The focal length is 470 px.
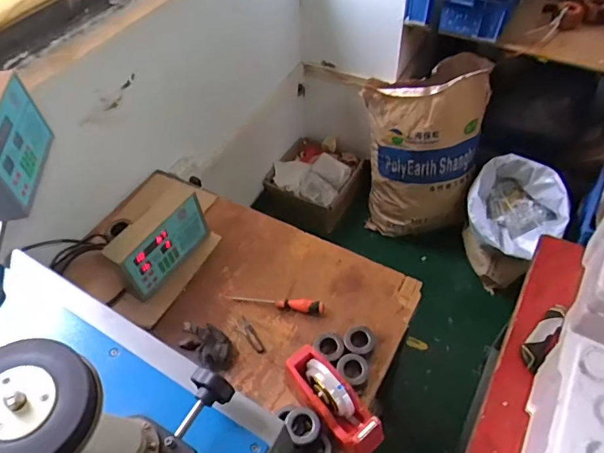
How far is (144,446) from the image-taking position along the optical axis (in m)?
0.562

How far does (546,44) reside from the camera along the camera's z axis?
4.428ft

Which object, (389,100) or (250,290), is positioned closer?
(250,290)

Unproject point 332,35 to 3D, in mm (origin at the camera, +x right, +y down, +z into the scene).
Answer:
(106, -675, 1657)

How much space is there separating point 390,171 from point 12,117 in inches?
45.42

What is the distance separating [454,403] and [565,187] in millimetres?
744

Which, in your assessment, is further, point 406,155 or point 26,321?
point 406,155

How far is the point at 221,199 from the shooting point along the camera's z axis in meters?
1.155

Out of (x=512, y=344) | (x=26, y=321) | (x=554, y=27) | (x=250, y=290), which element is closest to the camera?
(x=26, y=321)

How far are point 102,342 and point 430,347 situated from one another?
114.3 centimetres

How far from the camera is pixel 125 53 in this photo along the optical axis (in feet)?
3.483

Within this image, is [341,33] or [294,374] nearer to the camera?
[294,374]

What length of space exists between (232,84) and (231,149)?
198mm

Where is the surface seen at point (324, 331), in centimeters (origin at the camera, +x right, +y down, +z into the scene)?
(4.6, 21.8, 97.1)

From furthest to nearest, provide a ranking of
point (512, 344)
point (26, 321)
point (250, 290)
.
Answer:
point (250, 290)
point (512, 344)
point (26, 321)

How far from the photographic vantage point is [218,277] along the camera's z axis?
3.515 ft

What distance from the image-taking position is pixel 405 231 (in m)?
1.758

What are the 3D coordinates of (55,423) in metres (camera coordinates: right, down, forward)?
(-0.242, 0.193, 0.460)

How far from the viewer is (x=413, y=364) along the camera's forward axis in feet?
4.989

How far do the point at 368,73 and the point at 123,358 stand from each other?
1309 mm

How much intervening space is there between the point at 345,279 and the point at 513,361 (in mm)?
371

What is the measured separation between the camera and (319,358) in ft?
2.688

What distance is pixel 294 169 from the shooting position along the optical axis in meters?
1.885
